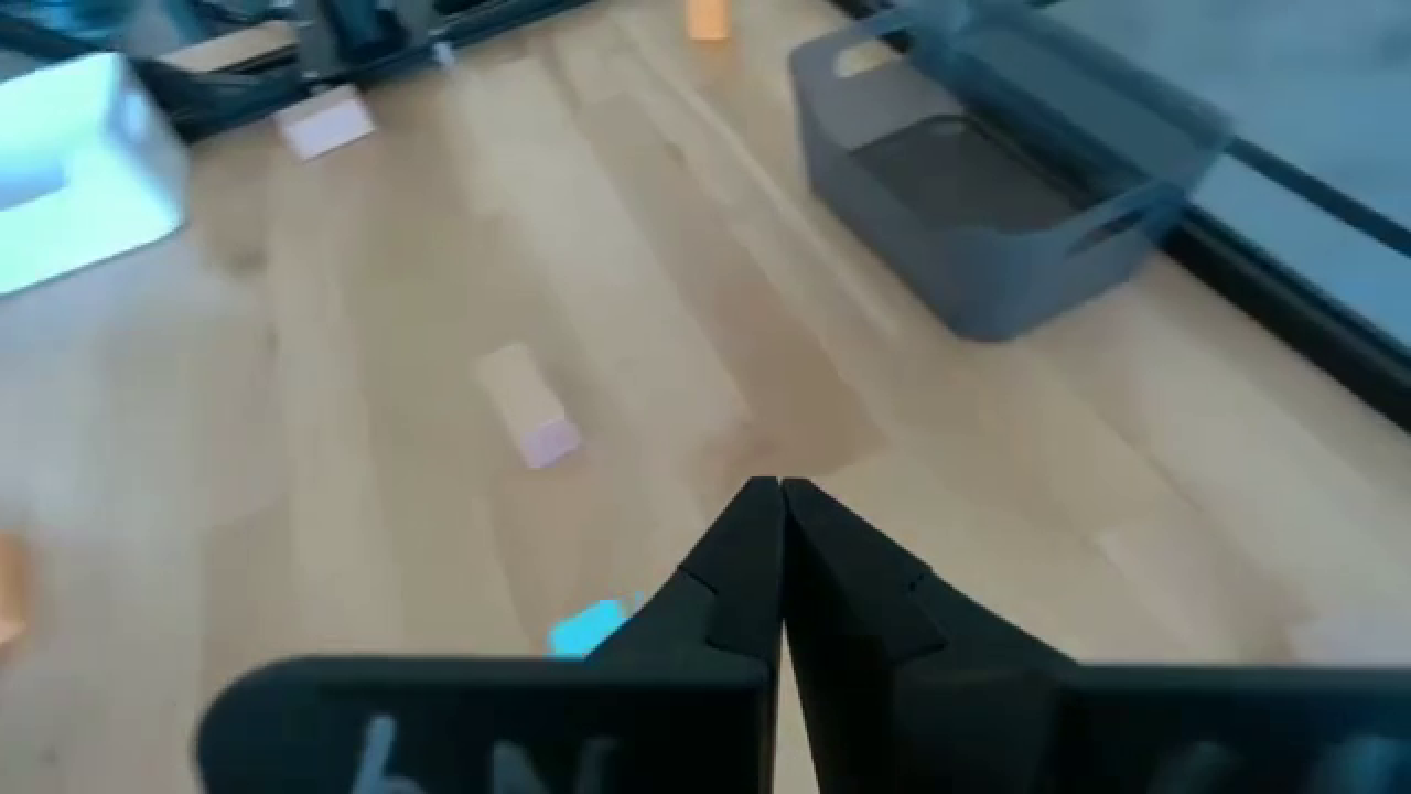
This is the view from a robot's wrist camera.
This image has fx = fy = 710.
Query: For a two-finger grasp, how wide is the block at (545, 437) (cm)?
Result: 2.9 centimetres.
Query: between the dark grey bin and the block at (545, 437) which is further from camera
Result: The dark grey bin.
